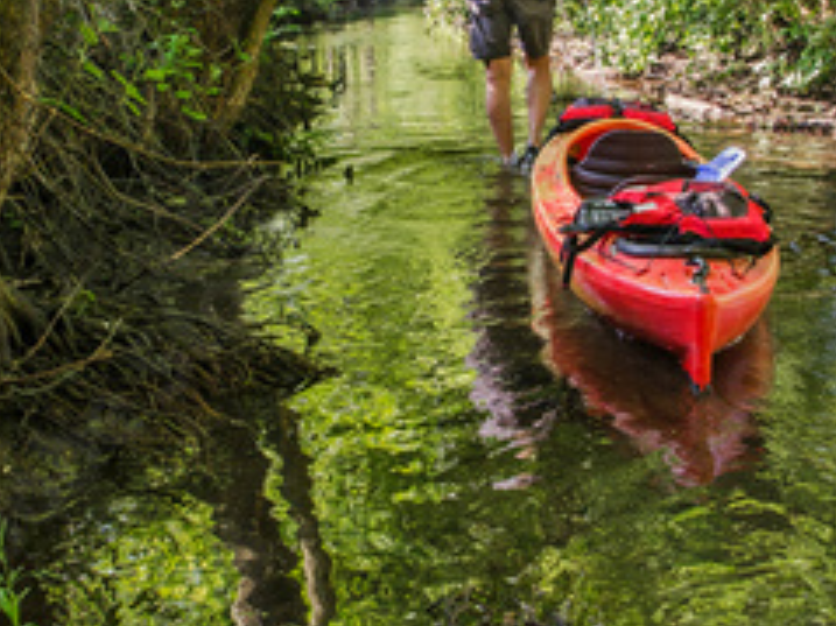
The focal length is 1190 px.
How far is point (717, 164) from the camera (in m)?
5.88
